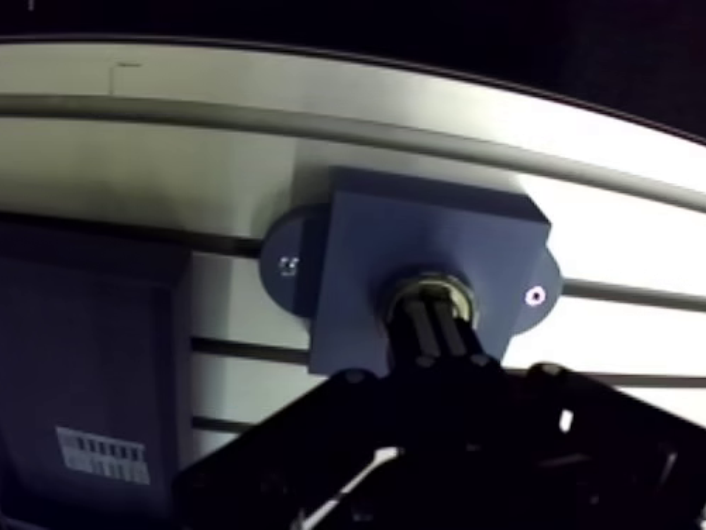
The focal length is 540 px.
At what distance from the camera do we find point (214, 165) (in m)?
0.186

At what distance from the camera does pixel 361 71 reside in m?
0.171

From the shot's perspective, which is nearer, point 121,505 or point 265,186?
point 265,186

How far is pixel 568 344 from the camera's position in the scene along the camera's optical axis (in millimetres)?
234

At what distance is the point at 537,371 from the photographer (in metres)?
0.134

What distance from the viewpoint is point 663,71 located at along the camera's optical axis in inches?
6.84

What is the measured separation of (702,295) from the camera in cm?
22.9

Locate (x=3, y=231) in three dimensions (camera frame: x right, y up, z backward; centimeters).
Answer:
(-13.2, 1.3, -17.4)

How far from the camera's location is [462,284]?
0.596ft

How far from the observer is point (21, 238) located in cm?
17.2

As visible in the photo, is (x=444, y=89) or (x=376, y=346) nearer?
(x=444, y=89)

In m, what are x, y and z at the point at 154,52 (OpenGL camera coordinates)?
(-0.066, 0.072, -0.163)

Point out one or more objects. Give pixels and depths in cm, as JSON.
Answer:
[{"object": "bearing", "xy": [420, 286], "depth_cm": 17.7}]

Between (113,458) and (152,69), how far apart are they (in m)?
0.199

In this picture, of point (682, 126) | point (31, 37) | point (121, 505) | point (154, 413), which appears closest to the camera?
point (31, 37)

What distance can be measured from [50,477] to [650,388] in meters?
0.342

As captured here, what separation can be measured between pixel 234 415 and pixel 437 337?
133 mm

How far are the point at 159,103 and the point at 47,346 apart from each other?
124 mm
